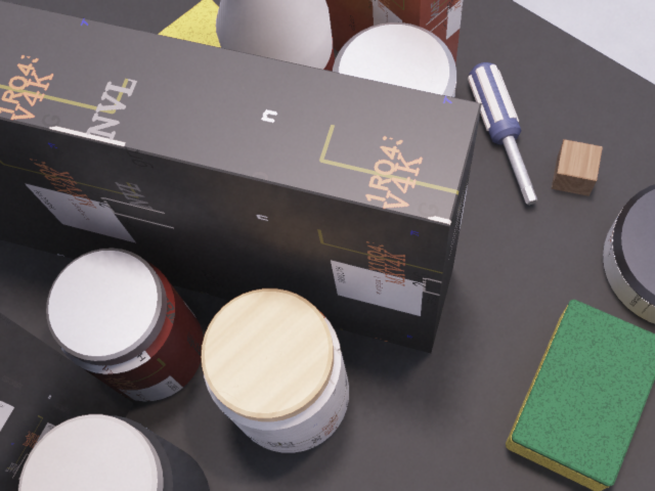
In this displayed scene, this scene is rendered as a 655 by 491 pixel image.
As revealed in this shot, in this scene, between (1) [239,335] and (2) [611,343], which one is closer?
(1) [239,335]

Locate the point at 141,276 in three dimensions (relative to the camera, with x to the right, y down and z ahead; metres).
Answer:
(-0.096, 0.016, 0.458)

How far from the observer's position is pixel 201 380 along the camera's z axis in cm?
53.9

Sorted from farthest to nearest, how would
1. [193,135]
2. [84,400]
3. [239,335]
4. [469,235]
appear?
[469,235]
[84,400]
[239,335]
[193,135]

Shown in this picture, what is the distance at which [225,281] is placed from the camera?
0.52 meters

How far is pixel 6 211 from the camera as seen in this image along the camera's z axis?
511 mm

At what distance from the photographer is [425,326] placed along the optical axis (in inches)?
19.03

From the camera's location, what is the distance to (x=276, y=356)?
43.0cm

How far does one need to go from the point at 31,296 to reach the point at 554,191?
1.120 feet

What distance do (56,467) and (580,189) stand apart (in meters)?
0.35

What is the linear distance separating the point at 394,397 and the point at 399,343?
0.106 feet

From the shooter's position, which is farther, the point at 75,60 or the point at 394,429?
the point at 394,429

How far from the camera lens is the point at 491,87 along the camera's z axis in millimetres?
573

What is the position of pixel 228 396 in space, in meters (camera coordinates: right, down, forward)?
(-0.047, 0.072, 0.425)

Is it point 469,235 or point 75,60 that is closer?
point 75,60

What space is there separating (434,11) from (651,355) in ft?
0.74

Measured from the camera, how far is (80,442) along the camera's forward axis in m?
0.41

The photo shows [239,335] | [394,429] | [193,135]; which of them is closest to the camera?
[193,135]

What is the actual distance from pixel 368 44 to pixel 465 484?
0.25m

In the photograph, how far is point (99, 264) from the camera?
46.2 centimetres

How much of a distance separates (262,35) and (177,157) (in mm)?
105

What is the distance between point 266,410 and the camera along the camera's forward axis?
0.42 meters

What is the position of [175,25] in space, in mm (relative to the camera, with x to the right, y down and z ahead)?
(-104, -151, 604)
